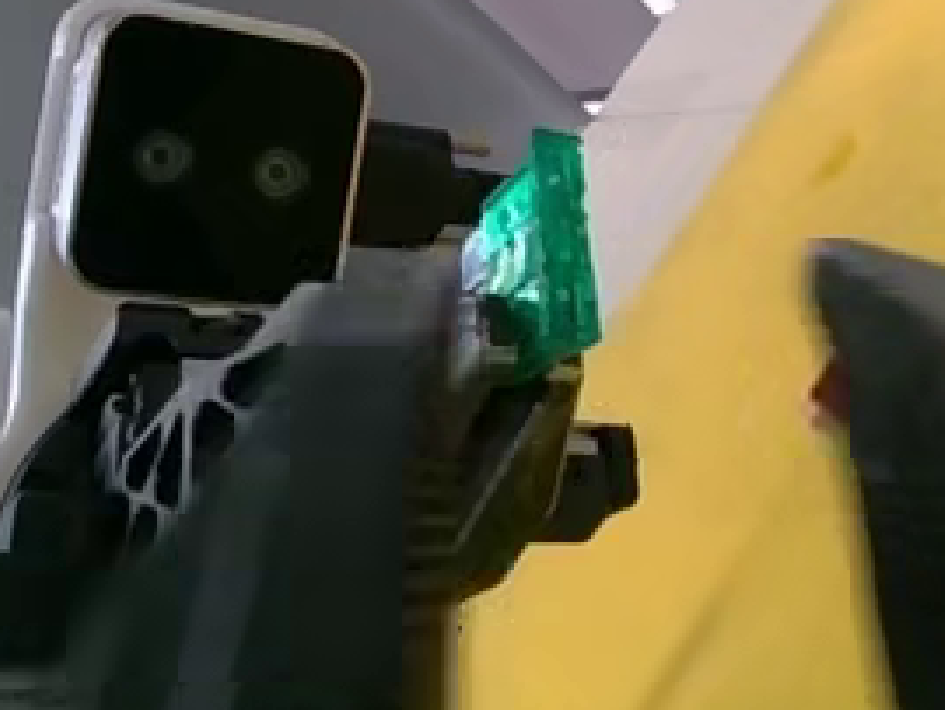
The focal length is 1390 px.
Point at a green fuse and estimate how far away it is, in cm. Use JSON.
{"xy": [526, 257], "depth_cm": 10.3}
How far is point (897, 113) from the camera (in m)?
0.484
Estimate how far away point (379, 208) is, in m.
0.243
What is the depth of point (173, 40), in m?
0.209
